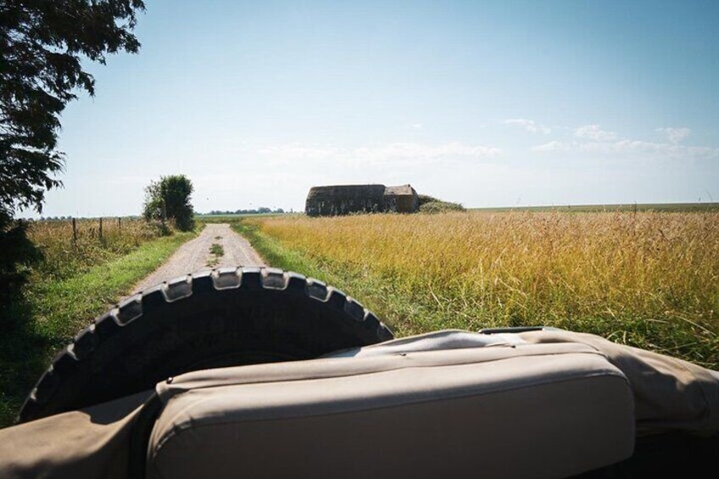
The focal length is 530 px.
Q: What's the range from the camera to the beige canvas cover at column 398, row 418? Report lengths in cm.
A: Maybe 95.3 cm.
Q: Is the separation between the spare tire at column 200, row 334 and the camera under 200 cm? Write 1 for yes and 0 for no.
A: 1
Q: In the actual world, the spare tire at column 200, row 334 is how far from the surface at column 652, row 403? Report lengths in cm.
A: Straight line: 92.7 cm.
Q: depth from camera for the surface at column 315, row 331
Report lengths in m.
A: Depth: 1.141 m.
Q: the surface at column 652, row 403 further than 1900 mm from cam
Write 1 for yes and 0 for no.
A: 0
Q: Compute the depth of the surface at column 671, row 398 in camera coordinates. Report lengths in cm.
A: Close to 106.6 cm.
